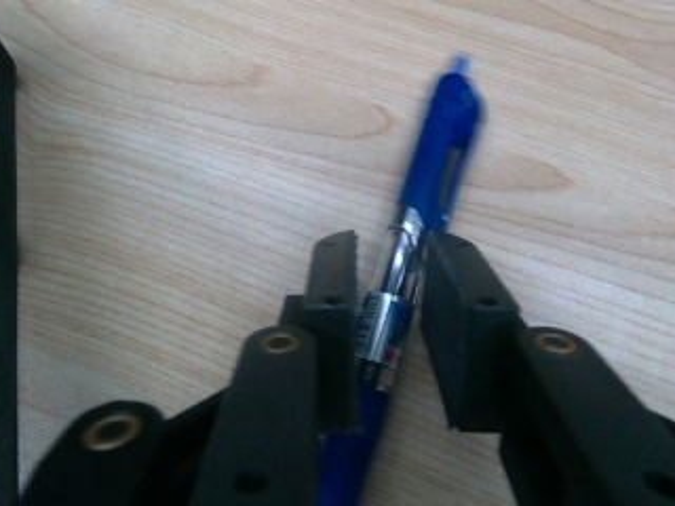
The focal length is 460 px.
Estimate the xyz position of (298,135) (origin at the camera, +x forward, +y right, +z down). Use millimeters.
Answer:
(130, -11, -33)

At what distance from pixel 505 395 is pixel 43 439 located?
0.326 ft

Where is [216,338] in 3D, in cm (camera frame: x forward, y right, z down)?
(11.0, -2.9, 2.0)

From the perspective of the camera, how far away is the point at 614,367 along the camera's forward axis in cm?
10.6

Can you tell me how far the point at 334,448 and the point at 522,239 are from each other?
0.236 ft

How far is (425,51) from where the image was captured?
0.140 meters

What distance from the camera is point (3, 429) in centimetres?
10.4

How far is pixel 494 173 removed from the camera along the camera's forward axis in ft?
0.409

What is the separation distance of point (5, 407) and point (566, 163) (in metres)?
0.153

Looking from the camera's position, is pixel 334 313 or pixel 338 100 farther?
pixel 338 100

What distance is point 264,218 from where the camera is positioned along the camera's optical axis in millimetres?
121

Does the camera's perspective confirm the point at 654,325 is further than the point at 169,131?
No

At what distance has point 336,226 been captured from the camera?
0.394ft

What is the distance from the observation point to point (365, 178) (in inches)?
4.91

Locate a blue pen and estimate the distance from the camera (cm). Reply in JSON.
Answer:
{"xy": [422, 205], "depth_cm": 9.8}

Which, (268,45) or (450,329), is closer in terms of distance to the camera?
(450,329)

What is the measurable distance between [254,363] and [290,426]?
0.55 inches

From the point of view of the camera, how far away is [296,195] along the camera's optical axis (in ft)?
0.405
